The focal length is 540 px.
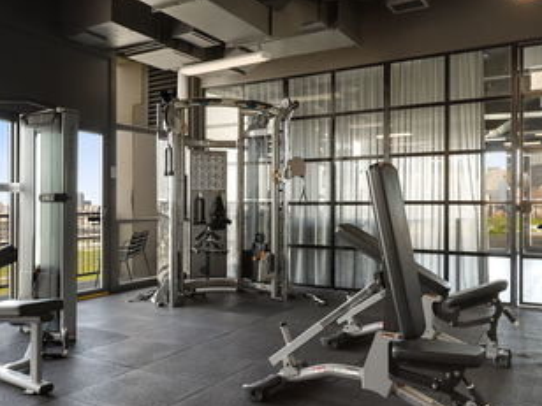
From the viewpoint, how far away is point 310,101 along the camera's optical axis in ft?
24.4

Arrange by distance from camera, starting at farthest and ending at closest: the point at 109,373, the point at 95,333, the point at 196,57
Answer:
the point at 196,57 → the point at 95,333 → the point at 109,373

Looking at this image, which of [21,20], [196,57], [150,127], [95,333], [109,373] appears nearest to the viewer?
[109,373]

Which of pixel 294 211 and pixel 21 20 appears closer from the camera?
pixel 21 20

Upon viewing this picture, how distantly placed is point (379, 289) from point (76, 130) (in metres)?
2.51

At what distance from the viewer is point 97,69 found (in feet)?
21.6

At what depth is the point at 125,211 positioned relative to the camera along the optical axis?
896cm

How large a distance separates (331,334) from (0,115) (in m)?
4.07

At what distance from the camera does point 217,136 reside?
8.12 meters

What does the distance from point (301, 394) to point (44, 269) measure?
234 centimetres

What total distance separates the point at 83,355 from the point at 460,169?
183 inches

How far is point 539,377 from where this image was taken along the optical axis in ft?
12.2

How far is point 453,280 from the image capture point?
659 centimetres

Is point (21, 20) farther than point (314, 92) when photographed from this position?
No

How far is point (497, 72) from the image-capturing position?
20.7 ft

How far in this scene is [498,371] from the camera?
382 cm

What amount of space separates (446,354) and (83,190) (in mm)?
5268

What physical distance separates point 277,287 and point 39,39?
12.9 feet

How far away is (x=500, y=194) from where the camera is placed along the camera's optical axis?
20.6 ft

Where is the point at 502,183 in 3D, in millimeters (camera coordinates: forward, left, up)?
(6261, -2506, 207)

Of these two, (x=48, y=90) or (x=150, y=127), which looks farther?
(x=150, y=127)

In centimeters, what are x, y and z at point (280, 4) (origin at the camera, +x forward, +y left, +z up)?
(583, -8, 212)

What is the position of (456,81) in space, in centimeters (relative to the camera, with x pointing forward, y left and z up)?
(650, -209, 139)
